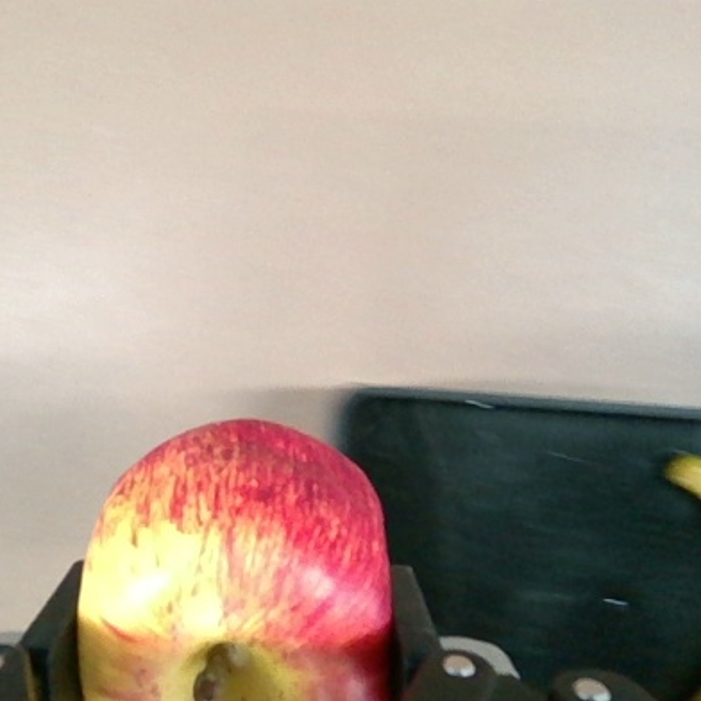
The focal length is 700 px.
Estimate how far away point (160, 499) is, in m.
0.14
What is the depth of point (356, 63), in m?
0.37
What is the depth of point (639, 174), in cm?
36.2
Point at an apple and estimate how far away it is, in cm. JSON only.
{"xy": [233, 616], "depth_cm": 12.4}
